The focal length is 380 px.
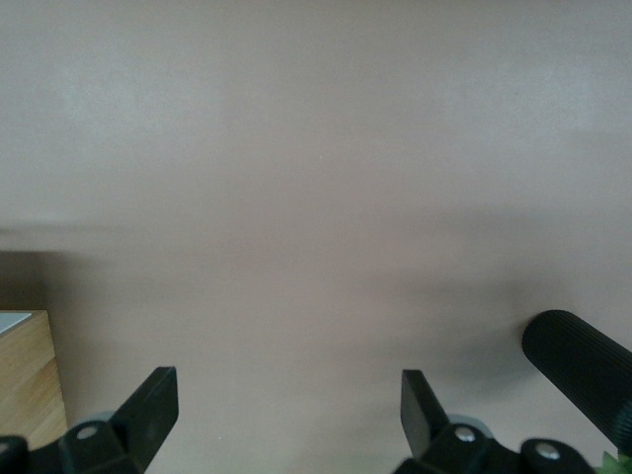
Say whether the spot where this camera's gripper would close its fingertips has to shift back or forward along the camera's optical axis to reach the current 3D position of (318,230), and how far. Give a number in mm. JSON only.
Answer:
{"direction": "forward", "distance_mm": 362}

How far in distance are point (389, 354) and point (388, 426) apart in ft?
0.43

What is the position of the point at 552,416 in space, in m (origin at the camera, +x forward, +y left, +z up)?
(0.612, -0.378, -0.287)

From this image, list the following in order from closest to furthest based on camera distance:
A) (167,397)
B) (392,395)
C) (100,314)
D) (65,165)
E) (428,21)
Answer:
(167,397), (428,21), (65,165), (100,314), (392,395)

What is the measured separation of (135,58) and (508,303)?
60.4 cm

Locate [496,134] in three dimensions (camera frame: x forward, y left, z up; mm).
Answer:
(499, -233, 136)

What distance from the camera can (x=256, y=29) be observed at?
462mm

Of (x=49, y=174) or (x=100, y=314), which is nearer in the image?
(x=49, y=174)

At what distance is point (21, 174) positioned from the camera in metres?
0.50

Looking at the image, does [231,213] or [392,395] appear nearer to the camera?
[231,213]

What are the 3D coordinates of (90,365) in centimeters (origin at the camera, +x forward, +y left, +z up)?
(57.3, 34.5, -19.3)

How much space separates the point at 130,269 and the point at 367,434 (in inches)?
17.55

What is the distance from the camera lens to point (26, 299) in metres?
0.54

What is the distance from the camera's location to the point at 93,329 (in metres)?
0.56

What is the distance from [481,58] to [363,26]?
153mm

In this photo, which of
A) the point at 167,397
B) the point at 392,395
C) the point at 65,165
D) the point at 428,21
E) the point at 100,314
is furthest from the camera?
the point at 392,395

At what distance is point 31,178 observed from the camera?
501mm

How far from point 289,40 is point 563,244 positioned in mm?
464

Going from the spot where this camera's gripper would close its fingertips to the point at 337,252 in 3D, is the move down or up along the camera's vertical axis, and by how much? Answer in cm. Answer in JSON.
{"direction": "up", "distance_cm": 4.1}

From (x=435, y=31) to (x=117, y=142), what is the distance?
1.401ft

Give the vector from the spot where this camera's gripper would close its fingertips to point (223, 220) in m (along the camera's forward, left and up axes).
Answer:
(0.356, 0.118, 0.084)

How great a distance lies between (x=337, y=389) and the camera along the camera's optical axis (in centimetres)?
59.0

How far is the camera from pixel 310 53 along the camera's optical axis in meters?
0.47

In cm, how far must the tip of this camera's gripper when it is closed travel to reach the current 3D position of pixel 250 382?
45.9

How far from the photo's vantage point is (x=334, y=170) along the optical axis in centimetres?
50.6

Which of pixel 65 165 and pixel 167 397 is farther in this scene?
pixel 65 165

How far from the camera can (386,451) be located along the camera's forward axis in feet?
2.04
